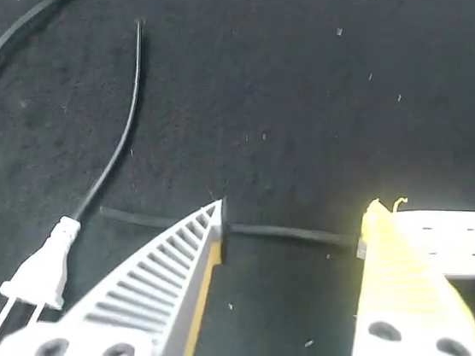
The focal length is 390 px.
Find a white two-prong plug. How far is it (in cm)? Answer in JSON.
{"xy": [38, 281], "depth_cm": 16.6}
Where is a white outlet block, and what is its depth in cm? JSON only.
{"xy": [454, 236], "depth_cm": 18.3}
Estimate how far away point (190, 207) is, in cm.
19.7
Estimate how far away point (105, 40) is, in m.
0.242
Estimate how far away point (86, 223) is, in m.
0.189
